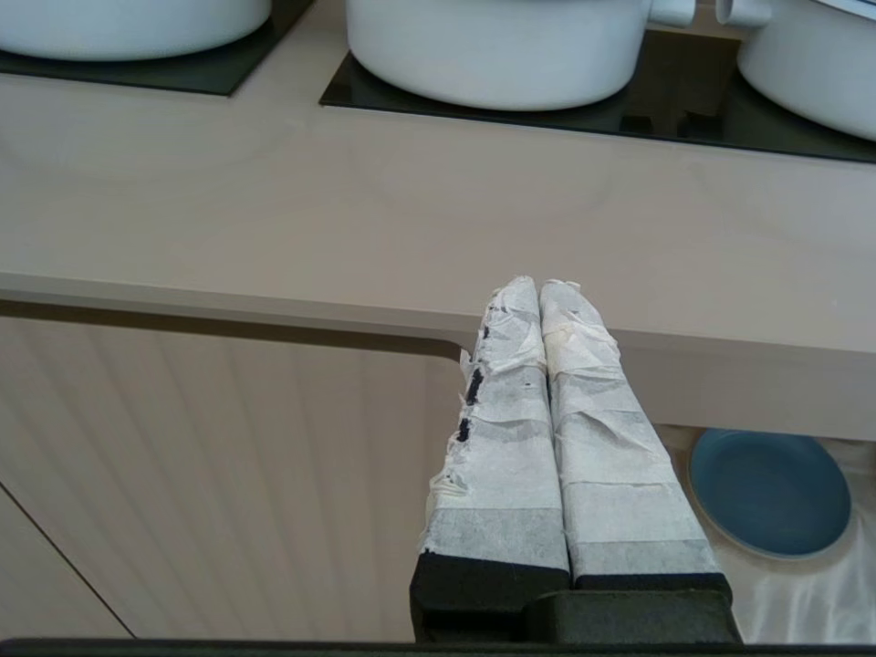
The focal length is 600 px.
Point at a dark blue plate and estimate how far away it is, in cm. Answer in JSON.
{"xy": [768, 484], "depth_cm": 75.7}
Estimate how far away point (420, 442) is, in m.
0.436
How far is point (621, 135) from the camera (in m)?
0.566
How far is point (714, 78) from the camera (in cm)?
68.8
